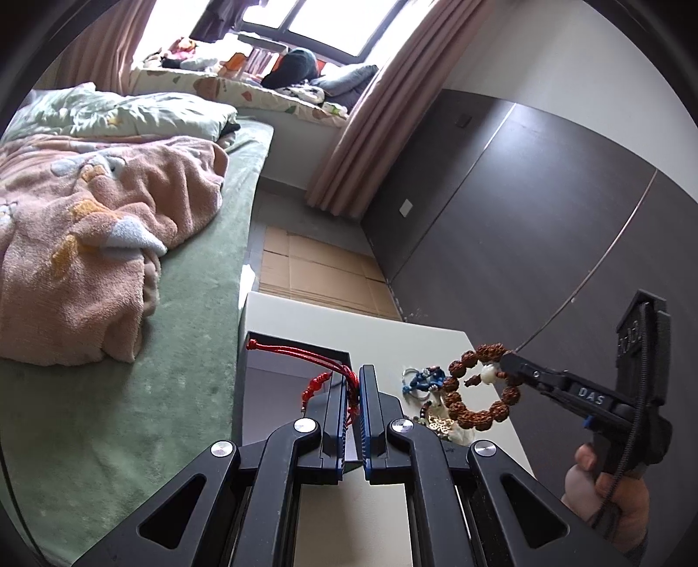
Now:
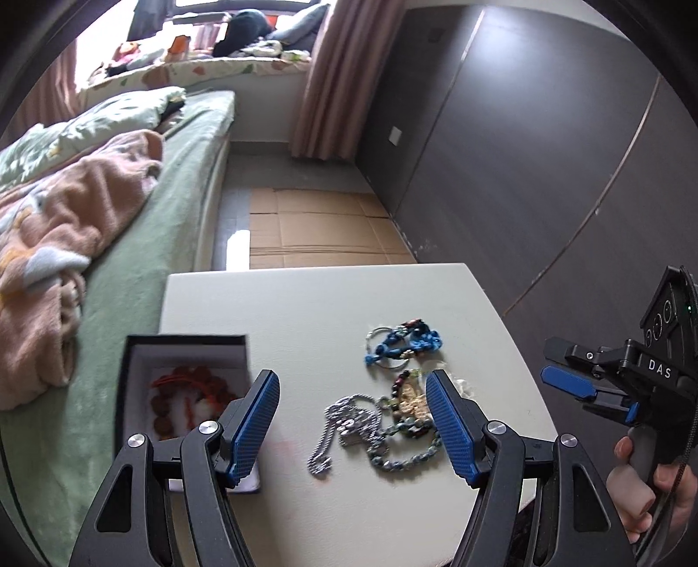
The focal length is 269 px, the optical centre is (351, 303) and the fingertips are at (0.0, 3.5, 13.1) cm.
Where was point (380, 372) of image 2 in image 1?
[411, 400]
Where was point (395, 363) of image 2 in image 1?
[422, 395]
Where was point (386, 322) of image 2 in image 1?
[413, 366]
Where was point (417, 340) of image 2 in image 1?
[435, 381]
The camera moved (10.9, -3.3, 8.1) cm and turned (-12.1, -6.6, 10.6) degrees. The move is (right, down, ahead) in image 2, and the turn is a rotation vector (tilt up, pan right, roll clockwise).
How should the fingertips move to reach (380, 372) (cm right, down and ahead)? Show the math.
Match in image 1: (411, 400)
Lens distortion: too large to triangulate
Depth by eye ≈ 26.7 cm
Right of the camera ≈ 2.9 cm
Down from the camera ≈ 7.0 cm
From the fingertips = (right, down, depth) - fingertips = (2.9, 7.0, 26.7) - (0.0, 3.5, 13.1) = (2.9, 3.5, 13.6) cm
Would the fingertips close on that exact spot? no
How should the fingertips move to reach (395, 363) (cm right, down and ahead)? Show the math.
Match in image 1: (422, 395)
Lens distortion: too large to triangulate
Depth by eye ≈ 27.8 cm
Right of the camera ≈ 4.7 cm
Down from the camera ≈ 6.4 cm
From the fingertips = (right, down, depth) - fingertips = (4.7, 6.4, 27.8) - (0.0, 3.5, 13.1) = (4.7, 2.9, 14.7) cm
Would the fingertips close on that exact spot? no
